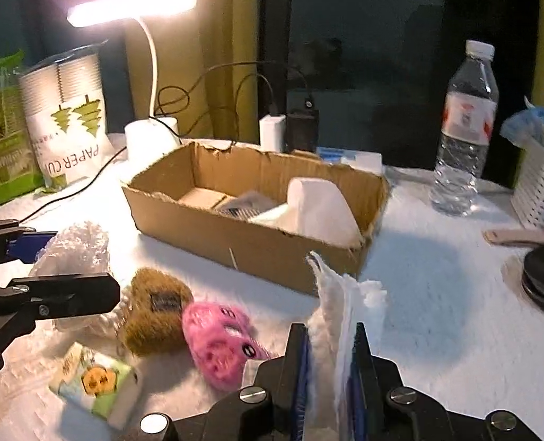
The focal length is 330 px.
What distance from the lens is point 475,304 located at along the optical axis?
0.819 ft

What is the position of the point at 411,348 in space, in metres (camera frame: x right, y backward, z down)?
(0.106, -0.222, 0.099)

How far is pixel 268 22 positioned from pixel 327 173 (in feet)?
1.95

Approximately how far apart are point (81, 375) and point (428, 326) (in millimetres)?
274

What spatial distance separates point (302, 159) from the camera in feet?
1.16

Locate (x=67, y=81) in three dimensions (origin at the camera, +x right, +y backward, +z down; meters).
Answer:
(-0.338, -0.416, -0.226)

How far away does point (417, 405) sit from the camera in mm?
65

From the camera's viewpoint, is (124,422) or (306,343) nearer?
(306,343)

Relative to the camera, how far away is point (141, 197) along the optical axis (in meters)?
0.31

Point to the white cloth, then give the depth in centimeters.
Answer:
[335, 324], 10.0 centimeters

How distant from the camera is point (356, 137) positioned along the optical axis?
893 mm

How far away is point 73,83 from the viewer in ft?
1.38

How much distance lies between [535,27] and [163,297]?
110.5 cm

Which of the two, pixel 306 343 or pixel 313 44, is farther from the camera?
pixel 313 44

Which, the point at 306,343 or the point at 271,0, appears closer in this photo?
the point at 306,343

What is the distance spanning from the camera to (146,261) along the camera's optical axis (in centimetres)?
32.8

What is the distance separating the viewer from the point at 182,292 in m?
0.25

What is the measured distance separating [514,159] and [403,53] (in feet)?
1.58
